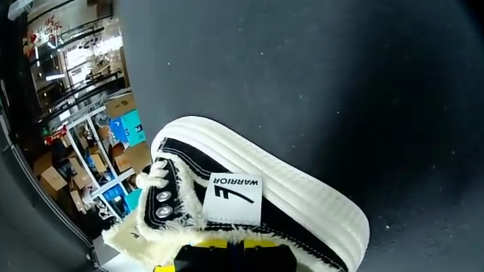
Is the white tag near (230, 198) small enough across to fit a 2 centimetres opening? No
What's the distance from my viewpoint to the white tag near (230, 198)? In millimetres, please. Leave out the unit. 108
